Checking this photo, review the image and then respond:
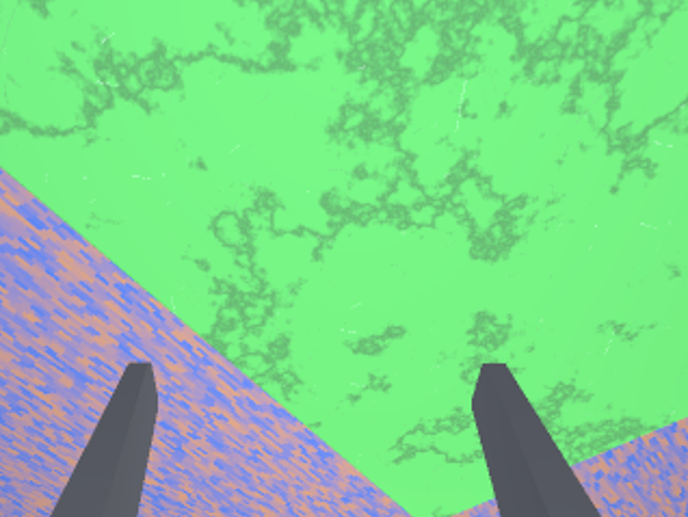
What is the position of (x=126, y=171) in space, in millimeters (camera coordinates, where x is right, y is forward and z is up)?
(-107, 288, 42)

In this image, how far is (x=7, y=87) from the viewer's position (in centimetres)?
26.0

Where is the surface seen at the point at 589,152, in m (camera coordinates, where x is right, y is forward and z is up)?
(0.118, 0.306, 0.051)

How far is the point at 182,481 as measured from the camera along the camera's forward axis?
1.419 meters

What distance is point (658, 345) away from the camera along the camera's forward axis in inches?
15.04

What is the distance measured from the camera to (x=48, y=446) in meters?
1.314

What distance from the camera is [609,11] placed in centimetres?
27.1

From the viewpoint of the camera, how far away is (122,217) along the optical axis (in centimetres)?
30.1

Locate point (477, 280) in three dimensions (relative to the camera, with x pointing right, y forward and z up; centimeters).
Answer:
(7.4, 34.3, -1.3)

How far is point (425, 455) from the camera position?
16.73 inches

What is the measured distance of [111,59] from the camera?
0.259 meters

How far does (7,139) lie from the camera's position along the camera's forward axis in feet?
0.895
